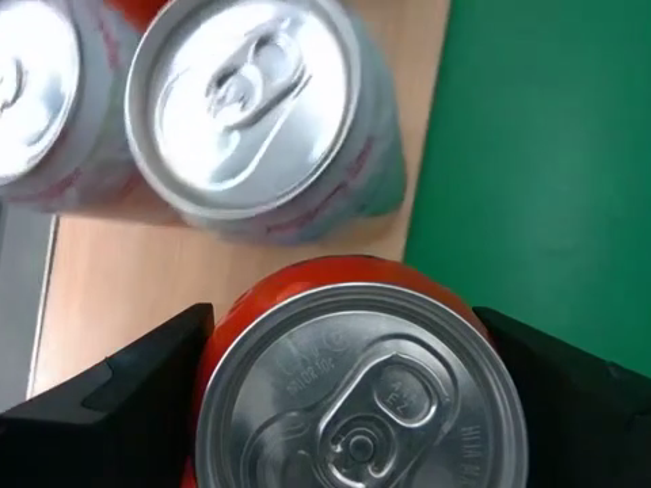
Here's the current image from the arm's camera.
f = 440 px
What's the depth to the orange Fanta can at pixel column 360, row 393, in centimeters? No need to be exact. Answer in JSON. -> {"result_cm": 8}
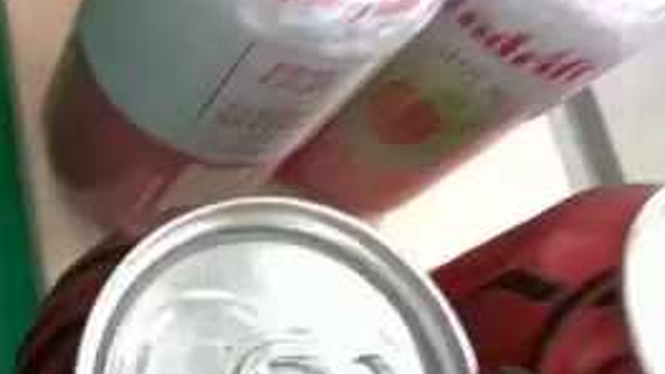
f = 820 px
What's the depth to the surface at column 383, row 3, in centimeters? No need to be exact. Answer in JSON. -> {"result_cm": 15}
